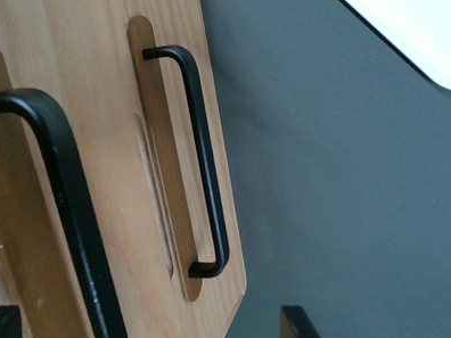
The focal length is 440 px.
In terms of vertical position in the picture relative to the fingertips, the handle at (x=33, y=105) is further up.
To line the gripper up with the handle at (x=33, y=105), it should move 38 millimetres left and 73 millimetres up.
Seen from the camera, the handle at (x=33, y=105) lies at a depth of 148 millimetres.
